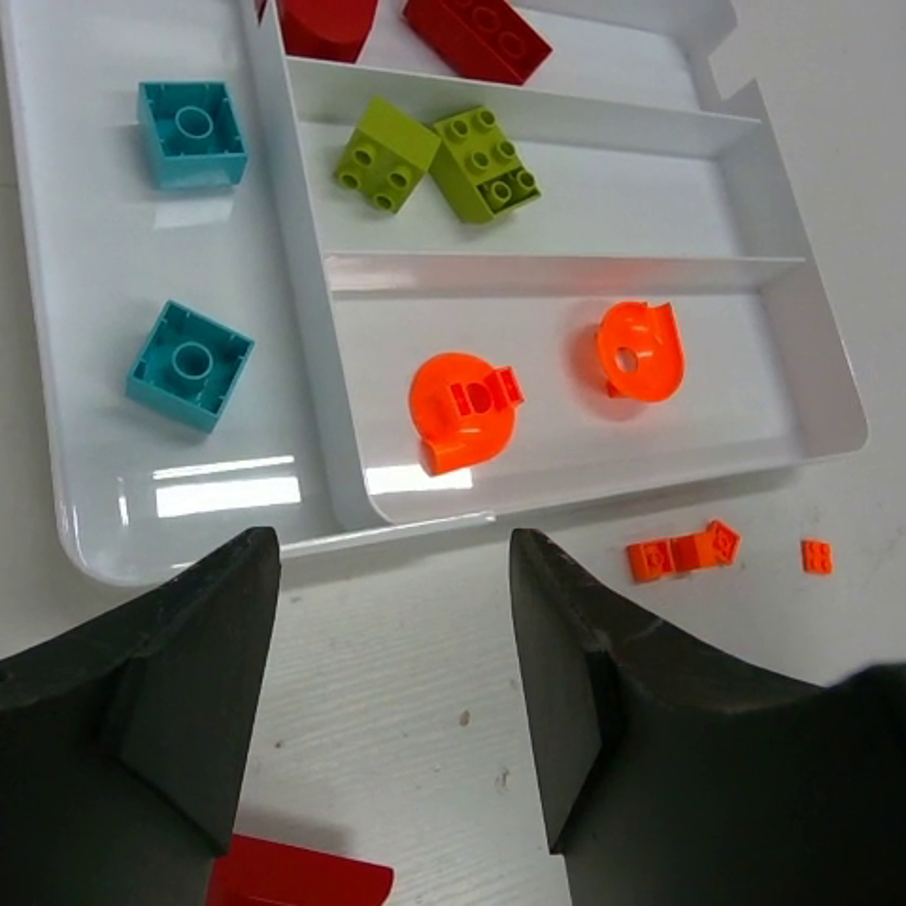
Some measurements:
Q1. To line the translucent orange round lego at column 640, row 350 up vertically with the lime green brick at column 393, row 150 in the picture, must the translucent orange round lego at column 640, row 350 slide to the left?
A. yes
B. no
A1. A. yes

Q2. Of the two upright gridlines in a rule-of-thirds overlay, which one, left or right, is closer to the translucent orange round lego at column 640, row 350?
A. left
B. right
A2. B. right

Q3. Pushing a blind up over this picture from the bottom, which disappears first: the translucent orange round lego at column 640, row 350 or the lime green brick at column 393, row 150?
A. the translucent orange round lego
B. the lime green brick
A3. A. the translucent orange round lego

